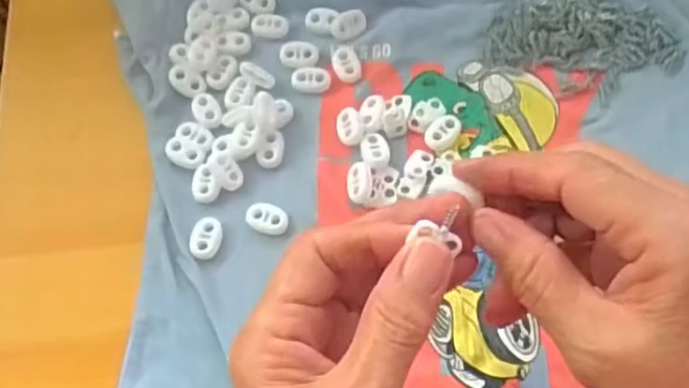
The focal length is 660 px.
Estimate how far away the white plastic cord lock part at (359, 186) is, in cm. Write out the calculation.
Edges: (359, 161), (359, 205)
Physical size ≈ 2.3 cm
Size in pixels = 205 - 161 = 44 px
Depth = focal length * physical size / size in pixels = 660 * 2.3 / 44 = 34.5 cm
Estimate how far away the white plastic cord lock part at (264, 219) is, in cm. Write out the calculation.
Edges: (245, 220), (289, 220)
Physical size ≈ 2.3 cm
Size in pixels = 289 - 245 = 44 px
Depth = focal length * physical size / size in pixels = 660 * 2.3 / 44 = 34.5 cm
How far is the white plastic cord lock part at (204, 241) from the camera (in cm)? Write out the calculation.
Edges: (206, 216), (206, 261)
Physical size ≈ 2.3 cm
Size in pixels = 261 - 216 = 45 px
Depth = focal length * physical size / size in pixels = 660 * 2.3 / 45 = 33.7 cm
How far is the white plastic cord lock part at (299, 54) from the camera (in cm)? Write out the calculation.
Edges: (279, 54), (319, 54)
Physical size ≈ 2.3 cm
Size in pixels = 319 - 279 = 40 px
Depth = focal length * physical size / size in pixels = 660 * 2.3 / 40 = 37.9 cm
